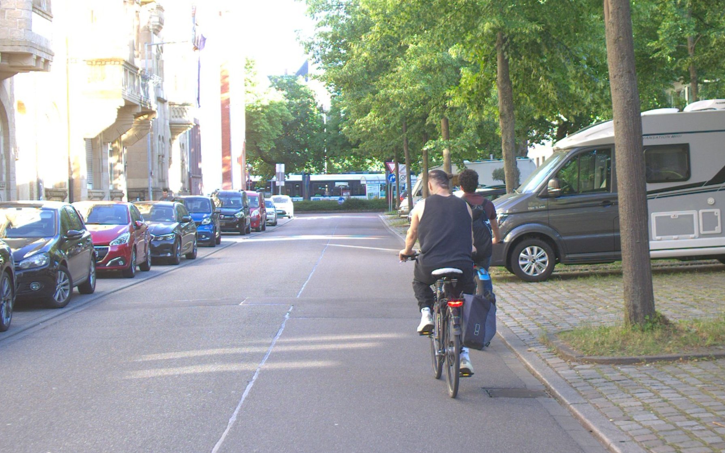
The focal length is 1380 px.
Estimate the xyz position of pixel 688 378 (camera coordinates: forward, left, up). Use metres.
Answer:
(11.18, -2.64, -1.22)

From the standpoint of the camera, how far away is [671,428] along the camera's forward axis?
892 centimetres

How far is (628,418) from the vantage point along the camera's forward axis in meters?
9.50

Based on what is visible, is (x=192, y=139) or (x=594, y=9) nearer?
(x=594, y=9)

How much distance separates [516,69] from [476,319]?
15875 millimetres

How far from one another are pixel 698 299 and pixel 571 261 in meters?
4.58

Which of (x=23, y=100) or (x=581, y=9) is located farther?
(x=23, y=100)

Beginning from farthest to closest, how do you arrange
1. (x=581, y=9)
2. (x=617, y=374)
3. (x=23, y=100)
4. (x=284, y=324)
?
(x=23, y=100) > (x=581, y=9) > (x=284, y=324) > (x=617, y=374)

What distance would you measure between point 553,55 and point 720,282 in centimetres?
688

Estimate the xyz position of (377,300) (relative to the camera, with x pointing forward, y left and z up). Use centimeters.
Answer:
(1938, -22, -103)

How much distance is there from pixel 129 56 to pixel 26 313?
21.6 meters

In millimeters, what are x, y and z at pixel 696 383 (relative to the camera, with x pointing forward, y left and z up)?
(10822, -2609, -1223)

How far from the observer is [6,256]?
1562cm

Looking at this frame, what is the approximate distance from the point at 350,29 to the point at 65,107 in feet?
26.0

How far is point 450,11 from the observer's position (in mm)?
27208

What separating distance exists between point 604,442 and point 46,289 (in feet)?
37.5

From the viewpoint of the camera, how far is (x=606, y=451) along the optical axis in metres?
8.55

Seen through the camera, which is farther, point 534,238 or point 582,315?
point 534,238

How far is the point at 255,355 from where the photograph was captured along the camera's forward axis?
520 inches

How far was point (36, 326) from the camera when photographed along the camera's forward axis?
16.8 meters

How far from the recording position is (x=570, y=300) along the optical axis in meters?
18.4

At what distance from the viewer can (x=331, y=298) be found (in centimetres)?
1970

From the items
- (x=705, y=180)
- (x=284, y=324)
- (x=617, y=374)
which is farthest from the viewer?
(x=705, y=180)
